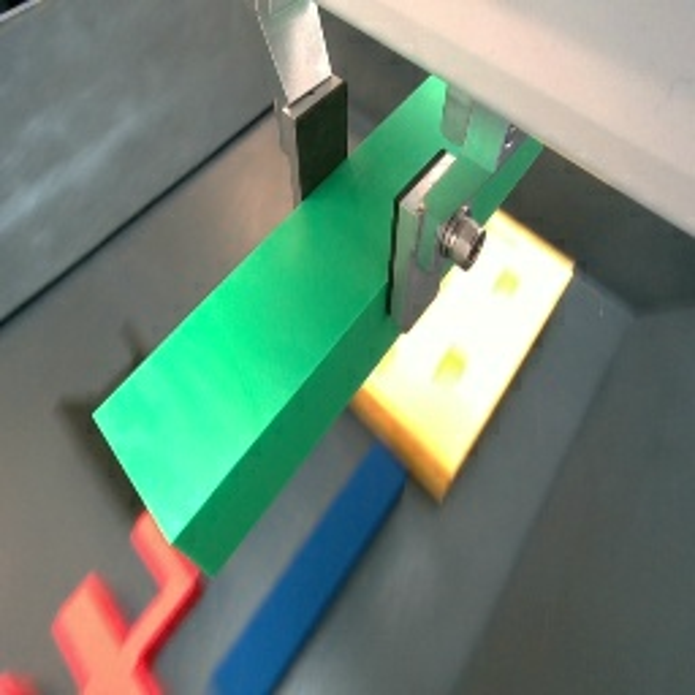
How far does point (511, 468) lie from the point of view of this shot? Tell me briefly.
Roughly 415 millimetres.
How far do you reckon point (389, 582) is from point (525, 473)? Tell me briefly.
About 157 millimetres.
What's the distance to point (251, 376) from the camera position? Tell me briefly.
It's 119 millimetres away.
Estimate how far from the lens point (549, 479) is. Tell me briefly.
It's roughly 410 millimetres from the lens.
point (389, 582) vs point (506, 47), which is further away
Tell me briefly.
It's point (389, 582).
